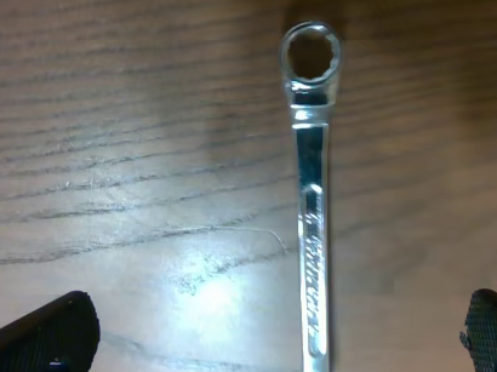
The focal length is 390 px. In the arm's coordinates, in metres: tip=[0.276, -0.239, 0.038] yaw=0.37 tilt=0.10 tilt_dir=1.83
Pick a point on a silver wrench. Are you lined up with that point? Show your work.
Silver wrench: at (310, 45)
Going straight down, the gripper lands at: (272, 229)
Offset right in the image ≈ 0.012 m
Offset up in the image ≈ 0.064 m
Image right, in the arm's axes = (cos(yaw), sin(yaw)) = (cos(0.37), sin(0.37)) = (0.932, 0.362)
Image up, in the arm's axes = (-sin(yaw), cos(yaw)) = (-0.362, 0.932)
Move = offset right × image right + offset up × image up = 0.012 × (0.932, 0.362) + 0.064 × (-0.362, 0.932) = (-0.012, 0.064) m
Goal = tip + move = (0.276, -0.239) + (-0.012, 0.064) = (0.264, -0.175) m
Length of the move = √((-0.012)² + 0.064²) = 0.065 m
Lined up (within 0.02 m)? 0.065 ≥ 0.02, so no
